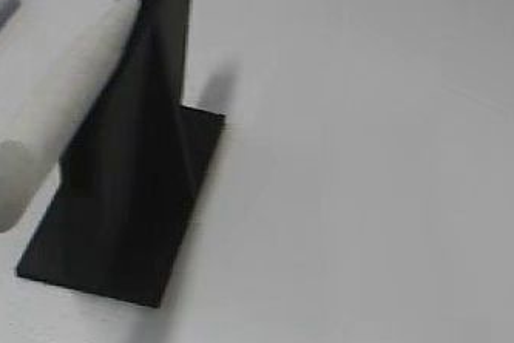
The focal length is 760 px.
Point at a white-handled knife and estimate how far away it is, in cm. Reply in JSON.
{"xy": [53, 110], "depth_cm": 26.8}
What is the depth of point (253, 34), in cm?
55.2
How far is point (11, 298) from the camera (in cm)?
38.8
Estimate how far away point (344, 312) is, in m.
0.407
